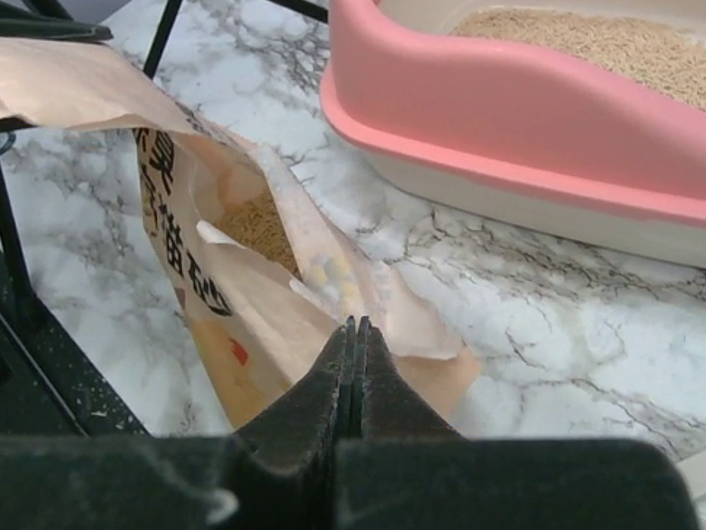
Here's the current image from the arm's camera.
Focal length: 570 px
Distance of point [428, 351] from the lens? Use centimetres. Around 18.0cm.
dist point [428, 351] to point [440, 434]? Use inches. Around 3.9in.
